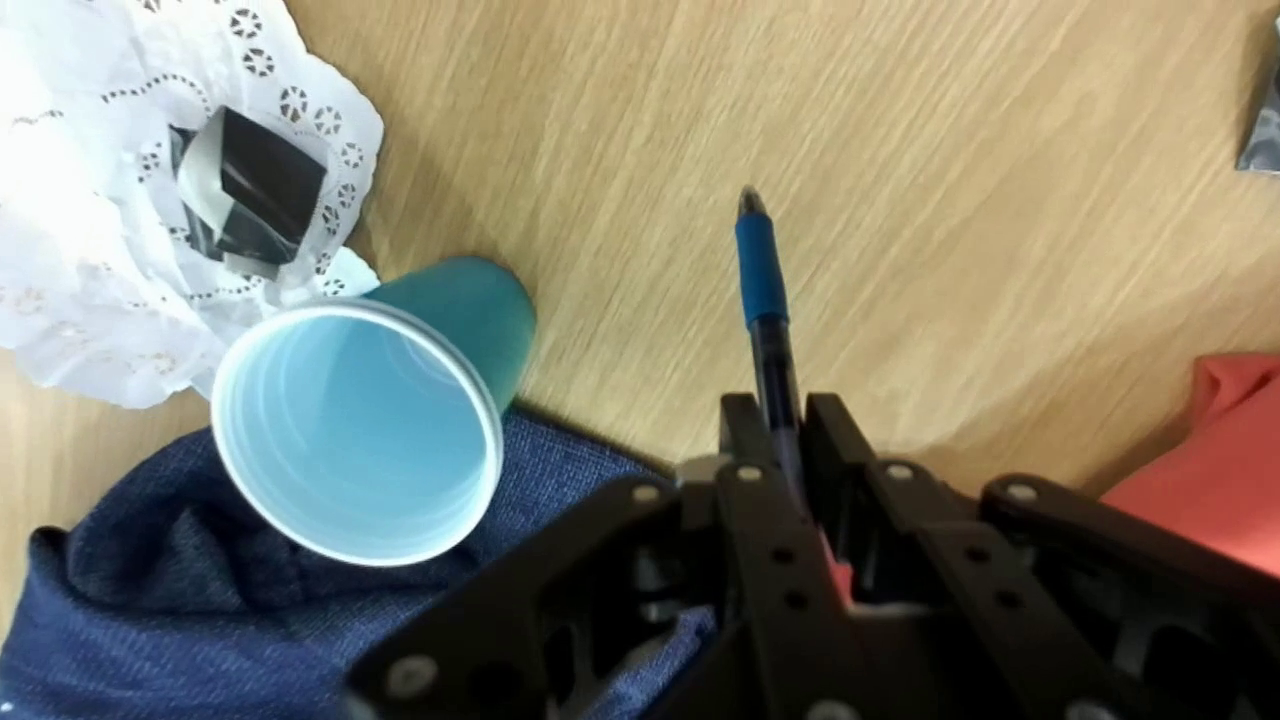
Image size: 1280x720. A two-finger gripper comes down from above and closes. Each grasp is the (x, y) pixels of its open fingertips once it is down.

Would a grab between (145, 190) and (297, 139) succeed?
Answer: Yes

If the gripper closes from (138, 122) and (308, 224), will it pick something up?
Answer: No

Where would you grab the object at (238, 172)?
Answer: [[174, 179], [287, 172]]

